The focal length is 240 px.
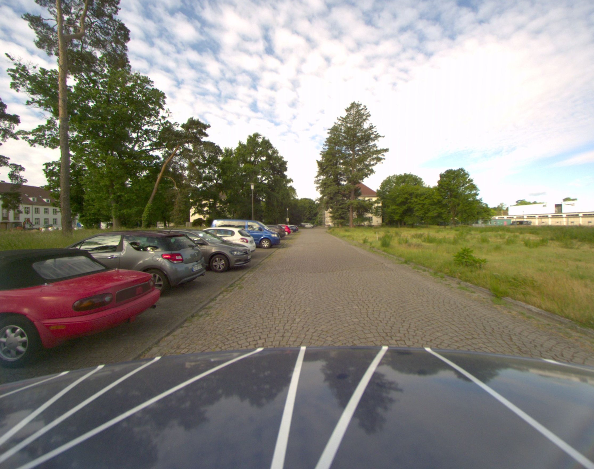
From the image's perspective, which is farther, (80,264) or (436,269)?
(436,269)

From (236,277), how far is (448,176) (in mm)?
47448

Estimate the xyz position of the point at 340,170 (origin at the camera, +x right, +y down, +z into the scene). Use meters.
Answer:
(9.94, -14.43, 54.05)

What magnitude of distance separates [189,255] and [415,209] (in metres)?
56.2

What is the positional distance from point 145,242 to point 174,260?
81cm

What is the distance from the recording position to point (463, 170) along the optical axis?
4335 cm

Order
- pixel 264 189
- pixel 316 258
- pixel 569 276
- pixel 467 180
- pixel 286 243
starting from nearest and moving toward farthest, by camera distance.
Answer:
pixel 569 276 < pixel 316 258 < pixel 286 243 < pixel 467 180 < pixel 264 189

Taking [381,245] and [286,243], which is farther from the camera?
[286,243]

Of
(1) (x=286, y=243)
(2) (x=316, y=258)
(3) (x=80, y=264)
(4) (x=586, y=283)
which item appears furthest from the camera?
(1) (x=286, y=243)

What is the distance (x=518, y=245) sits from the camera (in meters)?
15.2

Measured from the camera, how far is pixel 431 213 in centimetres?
4624

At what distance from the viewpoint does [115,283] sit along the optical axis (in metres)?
3.94

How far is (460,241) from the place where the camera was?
50.2 ft

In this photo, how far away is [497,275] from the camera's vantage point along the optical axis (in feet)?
22.4

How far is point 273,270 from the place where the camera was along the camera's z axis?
9100 mm

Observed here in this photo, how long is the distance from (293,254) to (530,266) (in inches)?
395

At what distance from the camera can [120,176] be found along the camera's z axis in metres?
39.5

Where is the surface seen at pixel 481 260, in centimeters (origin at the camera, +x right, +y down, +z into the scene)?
(832, 115, 1070)

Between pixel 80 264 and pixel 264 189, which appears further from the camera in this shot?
pixel 264 189

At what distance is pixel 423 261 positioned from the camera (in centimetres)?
900

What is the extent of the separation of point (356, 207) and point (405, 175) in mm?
32988

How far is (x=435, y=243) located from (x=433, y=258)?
7689 millimetres

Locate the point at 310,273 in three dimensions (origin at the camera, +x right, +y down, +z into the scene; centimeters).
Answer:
(47, 134, 843)
